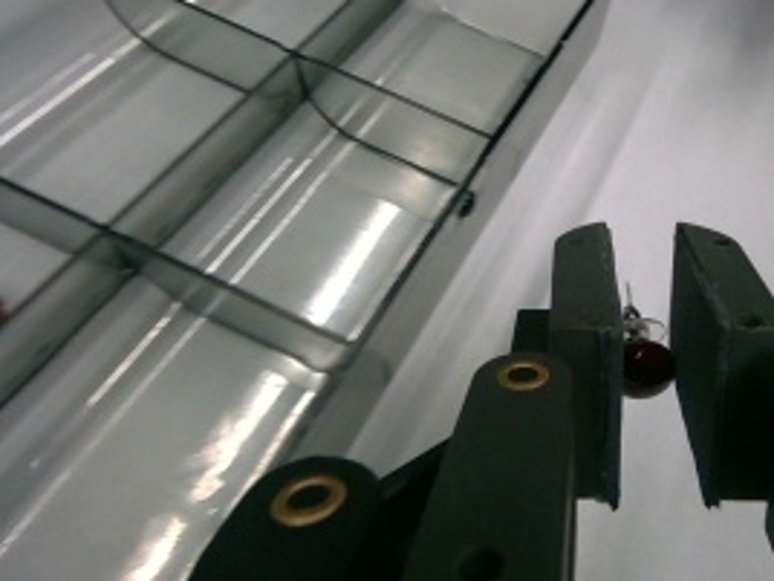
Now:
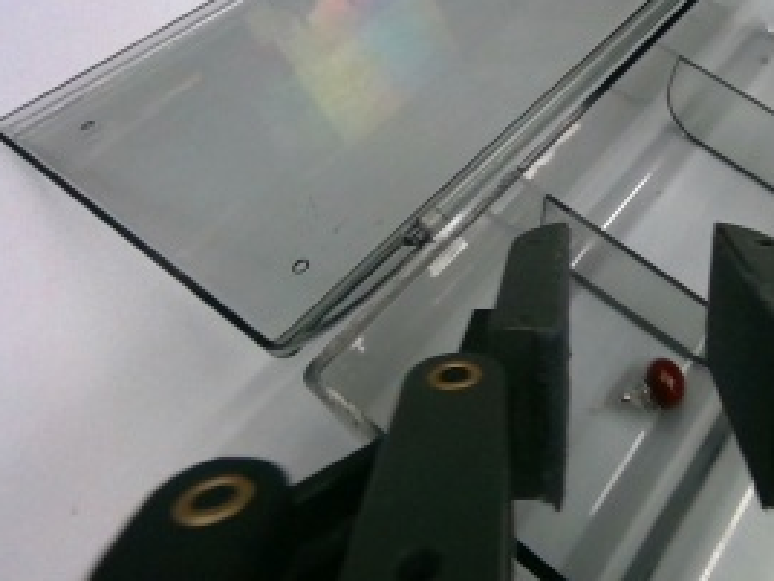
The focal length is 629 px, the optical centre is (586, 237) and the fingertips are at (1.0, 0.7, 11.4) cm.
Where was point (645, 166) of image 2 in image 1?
[93, 93]
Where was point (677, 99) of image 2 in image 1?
[147, 25]
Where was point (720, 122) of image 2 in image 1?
[199, 40]
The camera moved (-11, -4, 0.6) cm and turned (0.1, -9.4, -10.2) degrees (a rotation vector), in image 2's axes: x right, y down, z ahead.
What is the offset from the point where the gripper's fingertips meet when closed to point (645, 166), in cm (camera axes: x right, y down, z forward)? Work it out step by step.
Match in image 1: (93, 93)
Lens distortion: small
With the camera's turn undone = (93, 93) rotated by (-0.1, 9.4, 10.2) degrees = (270, 40)
Parallax in x = 270 − 645 = -375 px
Pixels from centre = 270 − 586 = -316 px
Depth = (focal length × move right − pixels from centre × move ahead) / parallax = (629 × (-11) − (-316) × 0.6) / (-375) = (-6919 − (-189.6)) / (-375) = -6729.4 / (-375) = 17.9 cm
Right of the camera = (x − centre x) × depth / focal length = (645 − 586) × 17.9 / 629 = 1.7 cm
Down from the camera = (y − centre y) × depth / focal length = (166 − 237) × 17.9 / 629 = -2.0 cm
From the fingertips = (right, down, depth) − fingertips = (1.7, -2.0, 17.9) − (1.0, 0.7, 11.4) = (0.7, -2.7, 6.5) cm
Would the fingertips close on that exact spot? no
